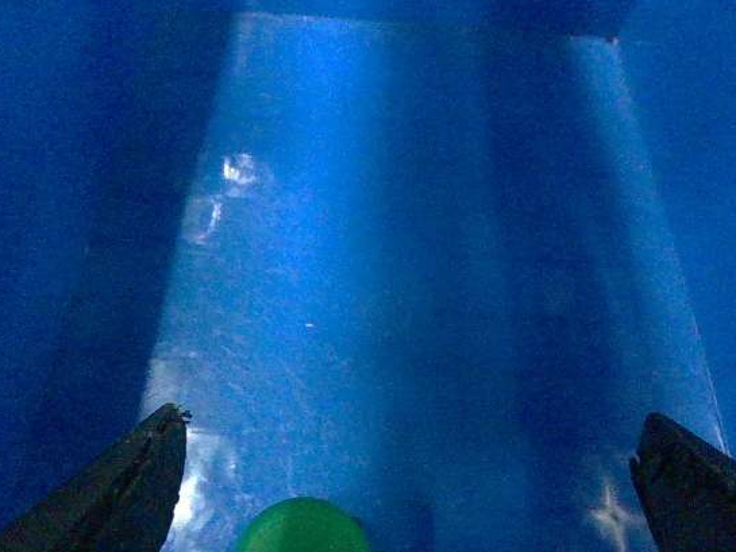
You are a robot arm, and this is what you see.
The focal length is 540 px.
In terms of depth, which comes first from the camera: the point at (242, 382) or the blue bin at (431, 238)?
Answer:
That's the point at (242, 382).
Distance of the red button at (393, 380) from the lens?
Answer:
I can't tell, because I don't see any red button.
